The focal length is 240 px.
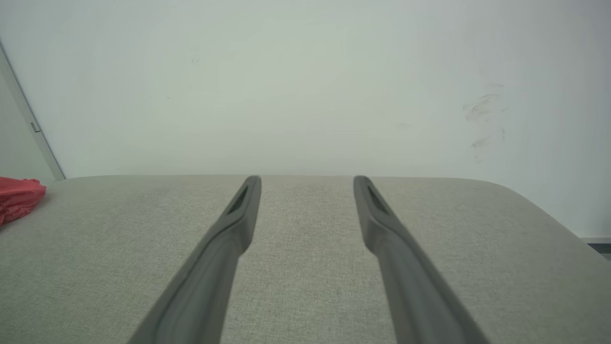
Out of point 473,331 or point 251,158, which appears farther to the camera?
point 251,158

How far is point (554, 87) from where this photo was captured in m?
0.546

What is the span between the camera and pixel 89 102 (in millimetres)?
693

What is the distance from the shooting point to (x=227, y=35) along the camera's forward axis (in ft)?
1.902

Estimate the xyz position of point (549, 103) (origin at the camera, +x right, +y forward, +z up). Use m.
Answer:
(0.625, 0.561, 0.168)

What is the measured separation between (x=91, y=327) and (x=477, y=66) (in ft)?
2.713

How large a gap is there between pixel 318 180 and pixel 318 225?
0.171 metres

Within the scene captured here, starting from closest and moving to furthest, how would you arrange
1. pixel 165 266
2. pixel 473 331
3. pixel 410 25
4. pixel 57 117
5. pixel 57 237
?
pixel 473 331 → pixel 165 266 → pixel 57 237 → pixel 410 25 → pixel 57 117

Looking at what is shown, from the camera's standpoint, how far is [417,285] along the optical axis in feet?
0.198

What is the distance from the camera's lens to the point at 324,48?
569mm

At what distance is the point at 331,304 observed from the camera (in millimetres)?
232

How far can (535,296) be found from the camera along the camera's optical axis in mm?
229

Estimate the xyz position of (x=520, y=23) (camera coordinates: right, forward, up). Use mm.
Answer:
(501, 507, 338)

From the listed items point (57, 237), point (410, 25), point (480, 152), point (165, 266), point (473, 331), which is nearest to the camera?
point (473, 331)

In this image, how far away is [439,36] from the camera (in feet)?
1.756

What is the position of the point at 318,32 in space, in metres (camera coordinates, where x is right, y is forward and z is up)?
(0.033, 0.556, 0.332)

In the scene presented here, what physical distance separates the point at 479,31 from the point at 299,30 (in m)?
0.425

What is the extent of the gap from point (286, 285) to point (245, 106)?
1.698ft

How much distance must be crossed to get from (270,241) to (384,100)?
0.473 metres

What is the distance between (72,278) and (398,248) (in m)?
0.389

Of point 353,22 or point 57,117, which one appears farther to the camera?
point 57,117

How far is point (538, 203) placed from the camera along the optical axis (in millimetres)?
660

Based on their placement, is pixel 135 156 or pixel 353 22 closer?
pixel 353 22
